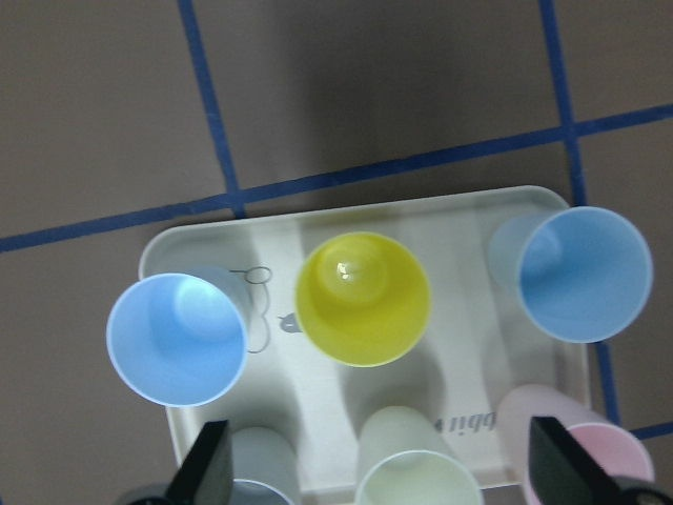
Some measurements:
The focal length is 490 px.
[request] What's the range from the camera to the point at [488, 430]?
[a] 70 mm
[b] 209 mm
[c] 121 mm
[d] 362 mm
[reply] [d] 362 mm
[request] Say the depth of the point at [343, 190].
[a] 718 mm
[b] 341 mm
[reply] [b] 341 mm
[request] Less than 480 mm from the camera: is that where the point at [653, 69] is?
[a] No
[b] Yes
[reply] [b] Yes
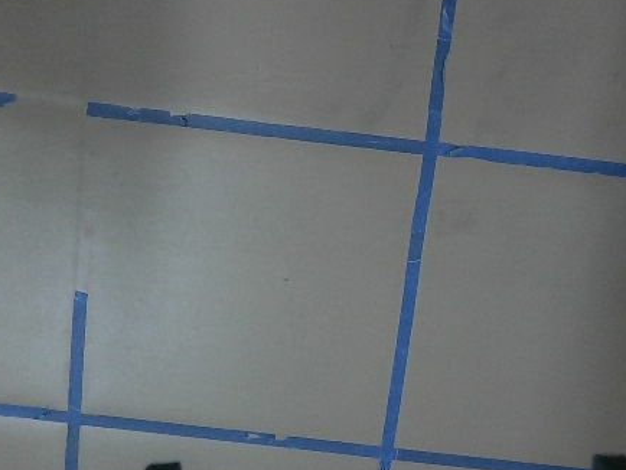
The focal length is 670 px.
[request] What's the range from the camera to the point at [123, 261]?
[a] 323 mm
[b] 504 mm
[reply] [b] 504 mm
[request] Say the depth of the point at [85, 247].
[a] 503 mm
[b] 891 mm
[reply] [a] 503 mm
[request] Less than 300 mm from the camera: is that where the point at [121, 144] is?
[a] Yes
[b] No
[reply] [b] No
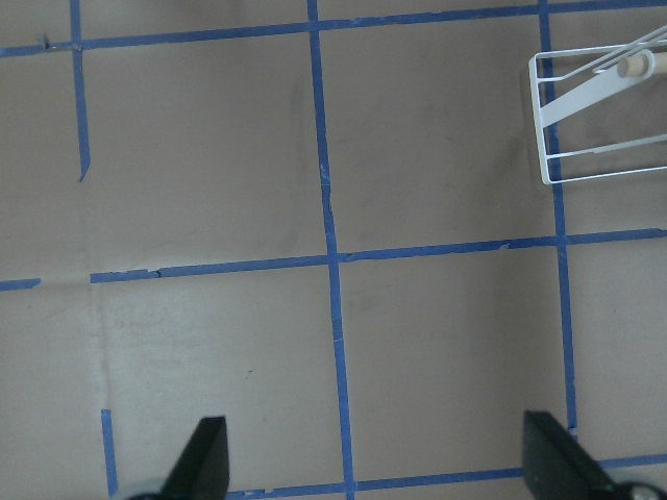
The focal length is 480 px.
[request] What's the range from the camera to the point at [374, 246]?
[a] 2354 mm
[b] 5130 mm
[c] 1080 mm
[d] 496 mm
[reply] [d] 496 mm
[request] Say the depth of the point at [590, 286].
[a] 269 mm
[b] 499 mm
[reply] [b] 499 mm
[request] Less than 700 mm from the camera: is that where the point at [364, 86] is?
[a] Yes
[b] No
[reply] [a] Yes
